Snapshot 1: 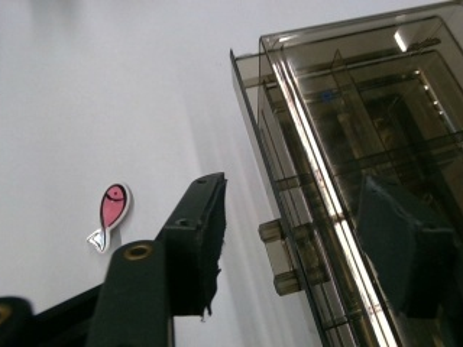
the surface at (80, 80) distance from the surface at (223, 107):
13.8 cm.
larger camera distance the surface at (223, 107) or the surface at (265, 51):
The surface at (223, 107).
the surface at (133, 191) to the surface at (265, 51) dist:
15.5 cm.
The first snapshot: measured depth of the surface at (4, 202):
26.6 cm.
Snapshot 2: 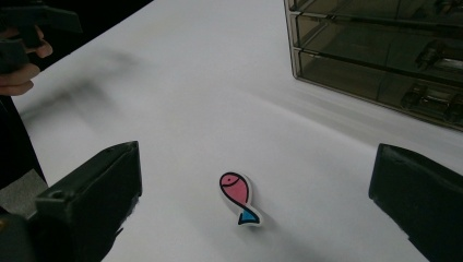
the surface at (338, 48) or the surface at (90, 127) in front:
The surface at (338, 48).
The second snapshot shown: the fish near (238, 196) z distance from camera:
17.4 cm.
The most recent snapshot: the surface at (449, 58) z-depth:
13.7 cm.
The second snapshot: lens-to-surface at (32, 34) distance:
31.2 cm.
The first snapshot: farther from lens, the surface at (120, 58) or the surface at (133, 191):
The surface at (120, 58).
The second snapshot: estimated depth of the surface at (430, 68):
14.7 cm.
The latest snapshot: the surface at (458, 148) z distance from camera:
15.6 cm.
